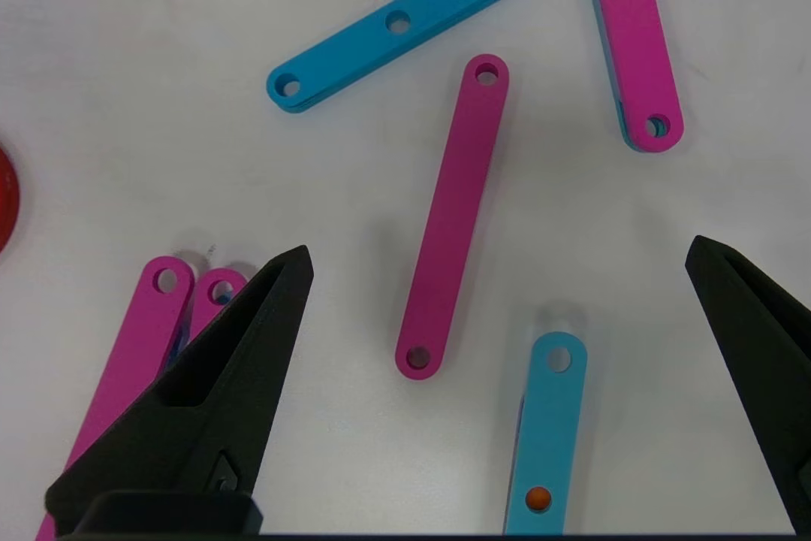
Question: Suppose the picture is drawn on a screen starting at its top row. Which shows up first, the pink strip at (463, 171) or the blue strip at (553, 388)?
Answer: The pink strip

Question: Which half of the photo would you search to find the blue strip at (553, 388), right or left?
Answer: Right

